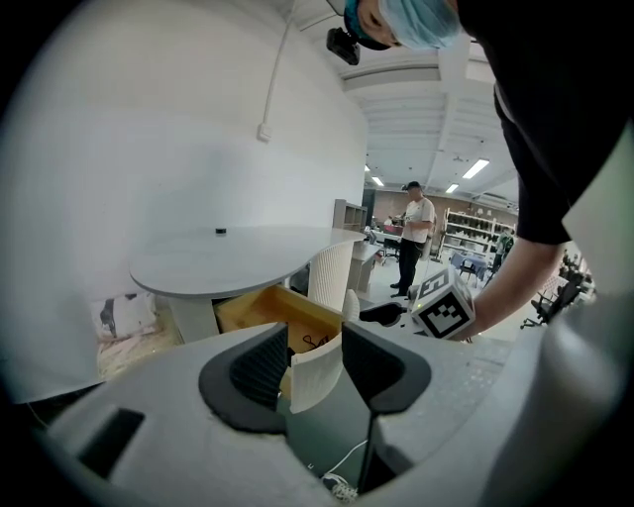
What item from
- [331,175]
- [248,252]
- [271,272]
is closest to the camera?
[271,272]

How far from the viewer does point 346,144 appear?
1.56 m

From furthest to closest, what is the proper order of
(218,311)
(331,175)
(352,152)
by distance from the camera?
(352,152)
(331,175)
(218,311)

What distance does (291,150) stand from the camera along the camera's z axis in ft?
3.10

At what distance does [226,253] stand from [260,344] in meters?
0.36

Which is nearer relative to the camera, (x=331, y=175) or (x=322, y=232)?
(x=322, y=232)

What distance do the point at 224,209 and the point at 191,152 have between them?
0.32 meters

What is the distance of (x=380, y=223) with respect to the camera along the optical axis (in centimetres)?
428.4

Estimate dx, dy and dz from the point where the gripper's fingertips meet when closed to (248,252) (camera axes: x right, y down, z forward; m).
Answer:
(-0.203, -0.053, 0.284)

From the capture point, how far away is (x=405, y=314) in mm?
212

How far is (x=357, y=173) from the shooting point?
2004 millimetres

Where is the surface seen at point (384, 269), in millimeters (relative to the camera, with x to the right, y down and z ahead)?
(1543, 418, 3262)

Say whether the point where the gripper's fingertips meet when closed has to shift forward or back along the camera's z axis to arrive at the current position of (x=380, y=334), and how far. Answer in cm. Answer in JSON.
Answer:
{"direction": "back", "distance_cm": 2.1}

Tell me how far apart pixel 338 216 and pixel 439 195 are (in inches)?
229.76

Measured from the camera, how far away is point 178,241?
0.43 m

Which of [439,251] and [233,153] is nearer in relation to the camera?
[233,153]

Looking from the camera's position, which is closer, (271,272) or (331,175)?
(271,272)

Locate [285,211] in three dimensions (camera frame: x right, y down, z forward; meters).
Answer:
(-0.234, -0.294, 1.051)

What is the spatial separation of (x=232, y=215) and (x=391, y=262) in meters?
4.03

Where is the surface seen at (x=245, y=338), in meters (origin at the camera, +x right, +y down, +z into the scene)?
(-0.047, 0.056, 0.083)

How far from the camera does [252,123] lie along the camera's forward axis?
2.135 feet

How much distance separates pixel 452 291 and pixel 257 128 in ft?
3.52

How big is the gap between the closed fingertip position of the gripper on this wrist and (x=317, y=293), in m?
0.97

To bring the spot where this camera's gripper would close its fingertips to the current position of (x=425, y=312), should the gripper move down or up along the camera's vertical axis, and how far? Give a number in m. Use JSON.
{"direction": "down", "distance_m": 0.023}

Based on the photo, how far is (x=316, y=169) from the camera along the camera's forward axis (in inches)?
48.36

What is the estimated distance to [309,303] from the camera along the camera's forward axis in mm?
431

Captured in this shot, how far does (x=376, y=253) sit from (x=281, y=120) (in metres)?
1.95
